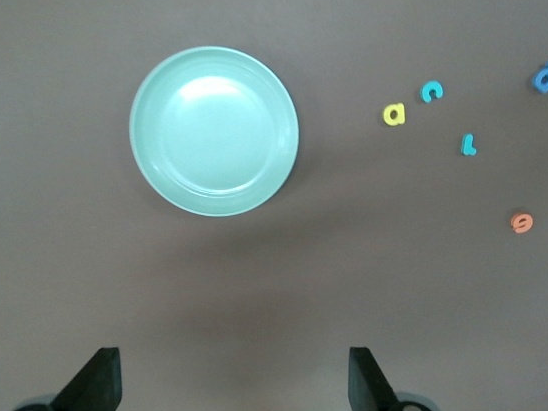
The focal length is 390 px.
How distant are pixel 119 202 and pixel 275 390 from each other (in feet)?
1.19

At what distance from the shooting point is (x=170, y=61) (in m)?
0.43

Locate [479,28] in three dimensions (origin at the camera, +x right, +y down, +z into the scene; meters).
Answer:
(0.239, -0.206, 0.458)

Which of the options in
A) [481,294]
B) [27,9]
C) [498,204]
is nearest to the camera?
[27,9]

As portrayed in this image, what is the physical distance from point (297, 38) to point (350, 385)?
0.40 meters

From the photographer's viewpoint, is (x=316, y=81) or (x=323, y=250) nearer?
(x=316, y=81)

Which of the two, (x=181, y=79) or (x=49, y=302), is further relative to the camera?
(x=49, y=302)

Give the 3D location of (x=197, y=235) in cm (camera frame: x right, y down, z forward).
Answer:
(-10.3, 4.0, 51.5)

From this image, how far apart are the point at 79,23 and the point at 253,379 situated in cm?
53.2

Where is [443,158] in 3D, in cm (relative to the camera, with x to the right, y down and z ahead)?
(21.5, -6.0, 49.9)

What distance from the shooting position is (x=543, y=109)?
48.8 cm

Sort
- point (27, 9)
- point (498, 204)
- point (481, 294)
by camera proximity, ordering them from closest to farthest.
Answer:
point (27, 9) → point (498, 204) → point (481, 294)

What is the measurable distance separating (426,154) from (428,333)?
264mm

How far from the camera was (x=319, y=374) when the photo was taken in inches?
22.95

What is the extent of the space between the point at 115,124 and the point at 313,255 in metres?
0.31

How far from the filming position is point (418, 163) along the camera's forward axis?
500 millimetres

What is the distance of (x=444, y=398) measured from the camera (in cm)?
60.3

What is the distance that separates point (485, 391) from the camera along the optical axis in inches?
23.72

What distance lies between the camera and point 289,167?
0.47 metres

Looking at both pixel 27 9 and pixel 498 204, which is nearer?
pixel 27 9

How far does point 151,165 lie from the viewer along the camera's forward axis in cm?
46.8

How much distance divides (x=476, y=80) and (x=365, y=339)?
1.235ft

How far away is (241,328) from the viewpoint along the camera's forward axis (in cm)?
55.6
